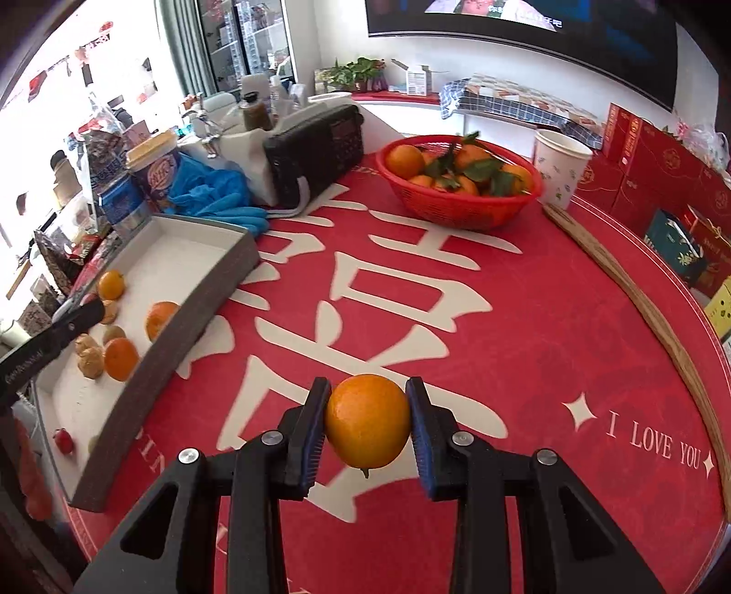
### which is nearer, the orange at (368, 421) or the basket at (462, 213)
The orange

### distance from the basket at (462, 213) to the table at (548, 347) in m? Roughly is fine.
0.12 m

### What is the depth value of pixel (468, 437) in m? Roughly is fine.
0.08 m

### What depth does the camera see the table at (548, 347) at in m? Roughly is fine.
0.16 m

